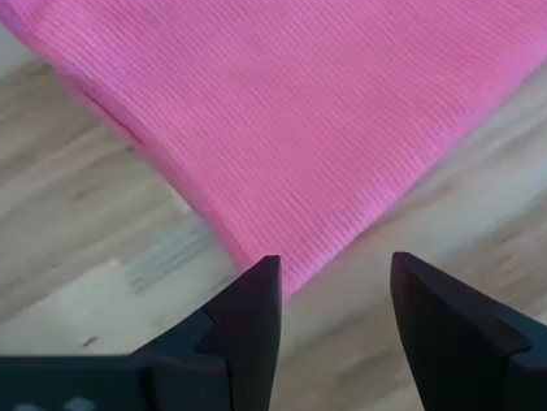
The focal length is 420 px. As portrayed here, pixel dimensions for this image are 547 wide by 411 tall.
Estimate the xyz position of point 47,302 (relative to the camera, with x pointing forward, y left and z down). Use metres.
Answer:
(0.158, 0.083, 0.036)

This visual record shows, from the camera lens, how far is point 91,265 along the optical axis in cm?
15.6

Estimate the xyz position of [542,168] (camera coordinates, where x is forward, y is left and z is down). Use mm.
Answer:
(133, -89, -12)

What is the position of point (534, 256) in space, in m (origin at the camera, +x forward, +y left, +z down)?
(0.134, -0.086, 0.017)

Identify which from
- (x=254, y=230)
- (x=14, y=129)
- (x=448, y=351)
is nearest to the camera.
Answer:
(x=448, y=351)

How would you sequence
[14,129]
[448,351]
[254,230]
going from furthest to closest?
[14,129], [254,230], [448,351]

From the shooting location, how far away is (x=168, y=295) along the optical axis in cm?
15.2

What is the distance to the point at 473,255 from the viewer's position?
137mm

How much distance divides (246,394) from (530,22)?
0.139m

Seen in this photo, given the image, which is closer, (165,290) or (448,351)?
(448,351)

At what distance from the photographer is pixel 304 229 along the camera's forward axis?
0.137 m

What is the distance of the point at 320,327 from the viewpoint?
5.67 inches

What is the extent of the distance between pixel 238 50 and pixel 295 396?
12.0cm

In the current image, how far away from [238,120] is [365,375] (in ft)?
0.316

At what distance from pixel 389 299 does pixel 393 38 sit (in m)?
0.087

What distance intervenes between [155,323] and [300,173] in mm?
74

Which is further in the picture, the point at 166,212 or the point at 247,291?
the point at 166,212

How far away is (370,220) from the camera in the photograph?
0.446ft

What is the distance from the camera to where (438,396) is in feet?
0.256

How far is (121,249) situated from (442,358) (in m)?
0.117

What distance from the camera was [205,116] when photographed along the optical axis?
0.144m

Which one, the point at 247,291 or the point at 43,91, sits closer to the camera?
the point at 247,291

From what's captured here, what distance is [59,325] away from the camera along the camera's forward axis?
0.158 m
